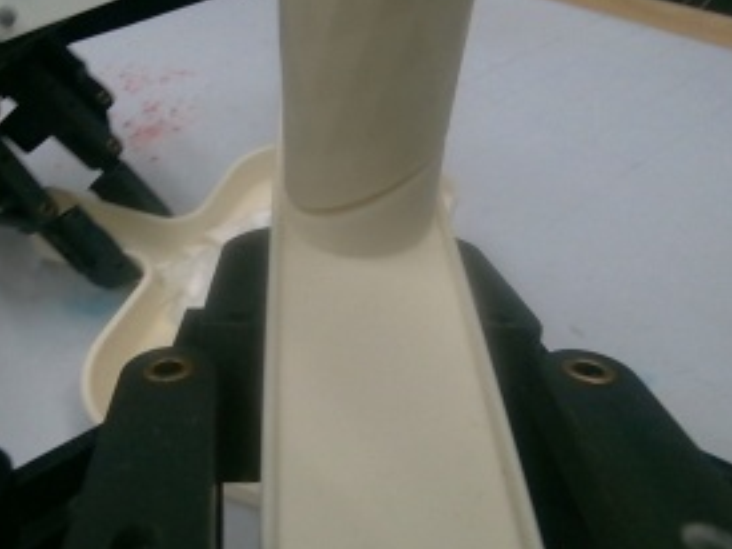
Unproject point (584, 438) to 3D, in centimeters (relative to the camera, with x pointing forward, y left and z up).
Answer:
(6.5, -2.3, -1.7)

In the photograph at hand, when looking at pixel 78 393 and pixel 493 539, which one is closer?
pixel 493 539

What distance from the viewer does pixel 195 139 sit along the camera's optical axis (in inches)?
13.48

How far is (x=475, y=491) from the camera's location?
6.6 centimetres

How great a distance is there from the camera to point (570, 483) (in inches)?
2.50

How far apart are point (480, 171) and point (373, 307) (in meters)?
0.24

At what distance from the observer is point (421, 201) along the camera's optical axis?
0.09m

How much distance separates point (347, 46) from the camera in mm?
73

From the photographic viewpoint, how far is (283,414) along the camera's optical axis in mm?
72

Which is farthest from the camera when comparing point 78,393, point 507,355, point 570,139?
point 570,139

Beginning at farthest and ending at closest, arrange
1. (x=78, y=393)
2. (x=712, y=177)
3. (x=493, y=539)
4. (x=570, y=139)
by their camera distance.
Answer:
(x=570, y=139), (x=712, y=177), (x=78, y=393), (x=493, y=539)

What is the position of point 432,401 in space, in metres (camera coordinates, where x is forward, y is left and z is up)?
(0.074, -0.008, -0.016)

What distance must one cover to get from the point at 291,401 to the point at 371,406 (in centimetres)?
1.0

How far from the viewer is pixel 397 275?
9.0 centimetres

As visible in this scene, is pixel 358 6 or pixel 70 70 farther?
pixel 70 70

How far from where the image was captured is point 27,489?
6.2 cm

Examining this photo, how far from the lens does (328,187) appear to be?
89mm

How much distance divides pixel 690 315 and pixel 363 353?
0.20 metres

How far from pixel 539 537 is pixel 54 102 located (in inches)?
8.93

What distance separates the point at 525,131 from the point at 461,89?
61mm

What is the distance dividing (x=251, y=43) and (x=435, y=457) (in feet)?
1.41

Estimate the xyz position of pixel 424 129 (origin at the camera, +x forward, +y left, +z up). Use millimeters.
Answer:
(84, -8, 21)
